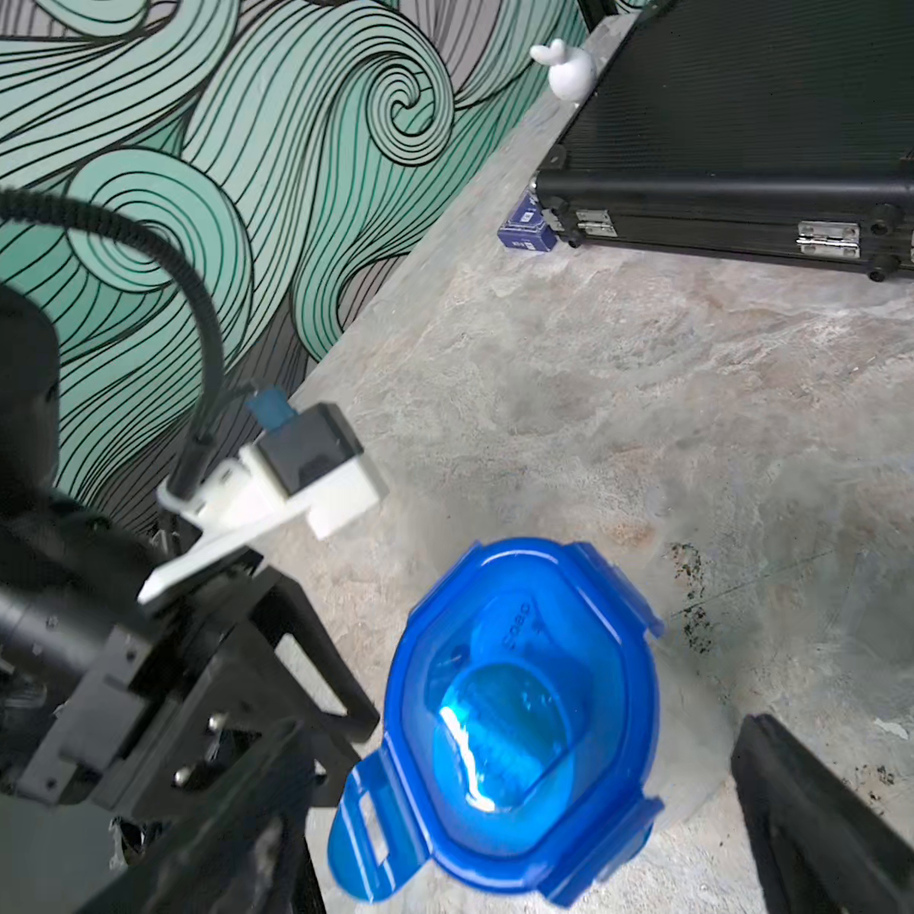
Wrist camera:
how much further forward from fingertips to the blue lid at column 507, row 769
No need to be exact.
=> The axial distance from the jaws to the blue lid at column 507, row 769 is 1 in.
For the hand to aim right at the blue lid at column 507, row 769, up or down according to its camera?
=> In the gripper's camera frame, the direction toward the blue lid at column 507, row 769 is down.
